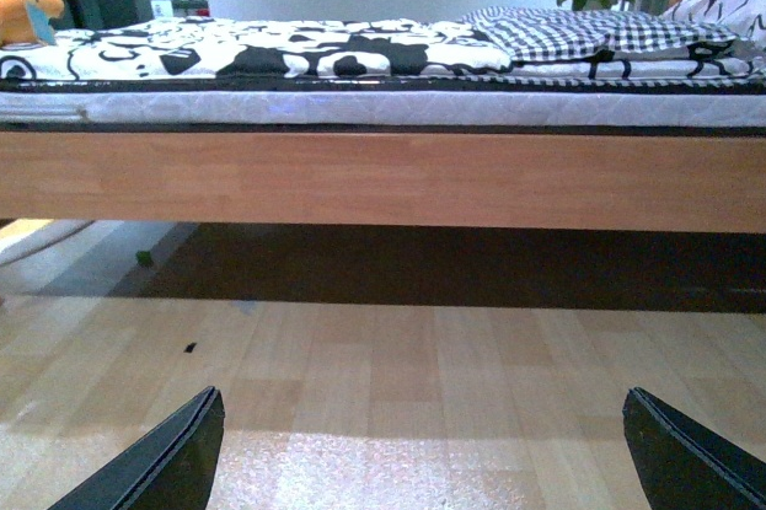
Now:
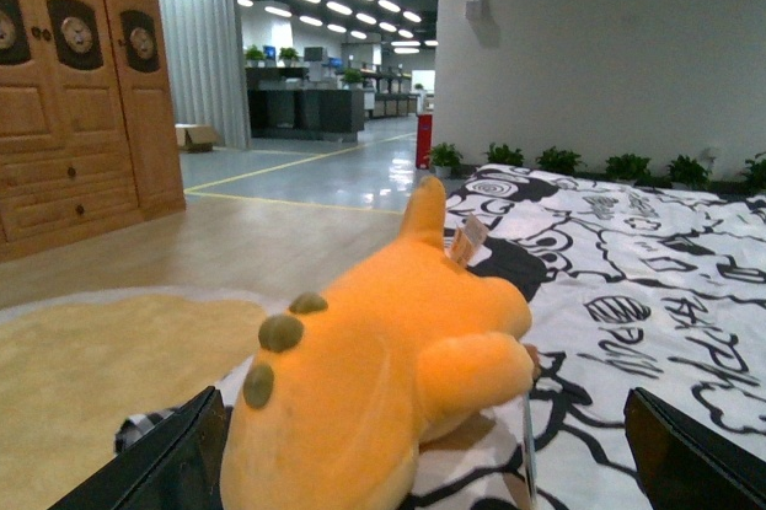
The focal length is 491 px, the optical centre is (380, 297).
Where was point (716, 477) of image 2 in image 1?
on the gripper
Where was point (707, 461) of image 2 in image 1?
on the gripper
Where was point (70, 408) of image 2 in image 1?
out of view
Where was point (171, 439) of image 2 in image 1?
on the gripper
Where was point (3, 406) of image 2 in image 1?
out of view
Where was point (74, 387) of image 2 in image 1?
out of view
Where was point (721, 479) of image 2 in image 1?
on the gripper
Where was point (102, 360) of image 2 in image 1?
out of view
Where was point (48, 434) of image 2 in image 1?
out of view
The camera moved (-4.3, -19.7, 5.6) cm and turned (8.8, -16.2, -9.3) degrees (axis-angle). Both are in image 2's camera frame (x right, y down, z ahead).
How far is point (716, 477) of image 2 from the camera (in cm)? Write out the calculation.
Match in image 1: it moves with the camera, so can't triangulate
Depth by eye ~ 7.8 cm
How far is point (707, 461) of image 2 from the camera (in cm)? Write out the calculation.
Match in image 1: it moves with the camera, so can't triangulate
Depth by eye ~ 8.0 cm
